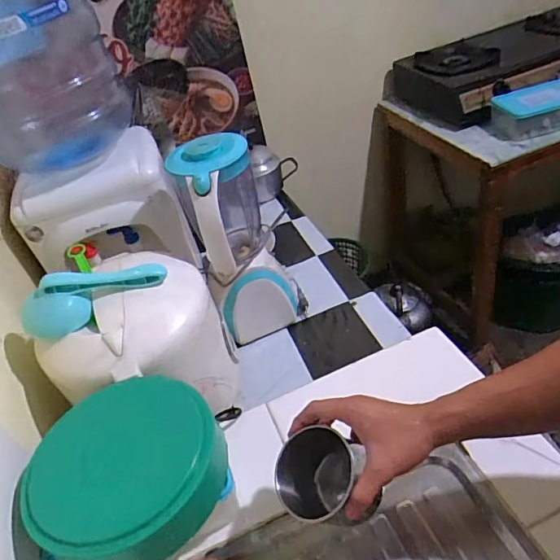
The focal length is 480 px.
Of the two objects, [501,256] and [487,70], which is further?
[501,256]

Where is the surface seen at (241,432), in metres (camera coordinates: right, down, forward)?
(-0.055, 0.218, 0.686)

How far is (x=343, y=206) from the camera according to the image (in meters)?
1.99

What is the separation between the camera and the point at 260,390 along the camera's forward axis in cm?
84.2

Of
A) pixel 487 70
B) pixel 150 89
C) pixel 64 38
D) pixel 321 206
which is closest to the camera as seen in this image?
pixel 64 38

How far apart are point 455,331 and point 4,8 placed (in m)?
1.60

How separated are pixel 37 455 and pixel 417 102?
1.35 m

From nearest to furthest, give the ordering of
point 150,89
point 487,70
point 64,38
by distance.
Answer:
1. point 64,38
2. point 150,89
3. point 487,70

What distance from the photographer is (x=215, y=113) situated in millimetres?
1309

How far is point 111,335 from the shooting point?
0.63m

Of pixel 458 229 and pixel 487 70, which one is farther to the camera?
pixel 458 229

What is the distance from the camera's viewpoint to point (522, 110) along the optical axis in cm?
128.9

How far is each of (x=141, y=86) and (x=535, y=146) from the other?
99.6 cm

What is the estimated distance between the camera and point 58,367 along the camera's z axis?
0.65 metres

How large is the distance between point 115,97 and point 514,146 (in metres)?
1.00

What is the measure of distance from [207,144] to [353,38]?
3.230 ft

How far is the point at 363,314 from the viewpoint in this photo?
0.94 metres

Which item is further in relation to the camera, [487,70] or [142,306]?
[487,70]

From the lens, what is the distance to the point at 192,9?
1152 mm

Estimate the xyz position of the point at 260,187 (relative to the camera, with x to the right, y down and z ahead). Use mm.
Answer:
(-50, -240, 1248)

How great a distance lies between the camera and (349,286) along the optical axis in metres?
1.83

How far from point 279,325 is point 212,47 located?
0.75 metres

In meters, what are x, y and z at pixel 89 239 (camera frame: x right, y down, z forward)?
(-0.349, -0.074, 0.876)
